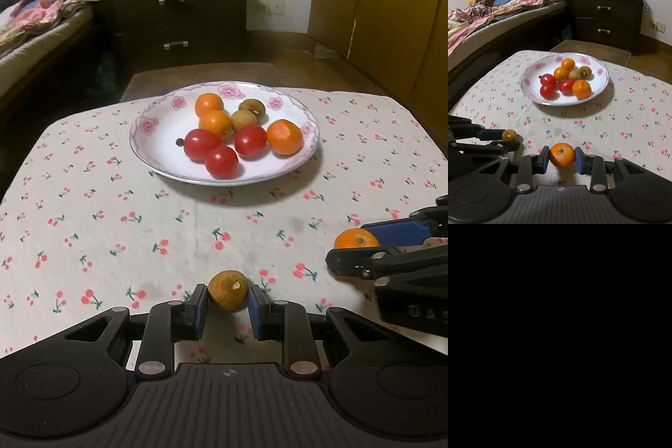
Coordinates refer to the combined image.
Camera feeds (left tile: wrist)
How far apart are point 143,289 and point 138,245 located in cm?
3.7

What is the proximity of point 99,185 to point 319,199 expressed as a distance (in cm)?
21.1

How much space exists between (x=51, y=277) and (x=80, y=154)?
6.24 inches

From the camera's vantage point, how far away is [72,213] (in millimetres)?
214

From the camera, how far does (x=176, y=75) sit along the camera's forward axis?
1.348ft

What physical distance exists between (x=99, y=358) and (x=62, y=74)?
68.5 cm

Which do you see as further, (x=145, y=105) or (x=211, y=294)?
(x=145, y=105)

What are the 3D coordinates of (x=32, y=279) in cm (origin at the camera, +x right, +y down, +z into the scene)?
(-16.6, 4.6, 17.3)

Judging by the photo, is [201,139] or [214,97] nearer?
[201,139]

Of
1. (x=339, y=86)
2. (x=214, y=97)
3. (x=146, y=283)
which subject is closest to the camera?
(x=146, y=283)

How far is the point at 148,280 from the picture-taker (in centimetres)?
17.8

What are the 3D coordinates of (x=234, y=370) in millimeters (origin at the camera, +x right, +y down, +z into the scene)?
(2, 38, 59)

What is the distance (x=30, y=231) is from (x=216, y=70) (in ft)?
1.323

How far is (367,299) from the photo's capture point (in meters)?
0.165

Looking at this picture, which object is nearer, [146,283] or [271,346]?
[271,346]

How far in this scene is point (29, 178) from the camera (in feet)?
0.813

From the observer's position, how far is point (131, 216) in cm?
21.1

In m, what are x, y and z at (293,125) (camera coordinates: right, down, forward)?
(0.063, -0.090, 0.217)

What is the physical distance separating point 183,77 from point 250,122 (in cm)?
24.8

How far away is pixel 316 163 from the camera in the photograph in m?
0.247

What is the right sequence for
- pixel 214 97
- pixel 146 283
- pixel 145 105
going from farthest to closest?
1. pixel 145 105
2. pixel 214 97
3. pixel 146 283

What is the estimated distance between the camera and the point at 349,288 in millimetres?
171

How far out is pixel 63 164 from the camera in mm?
259
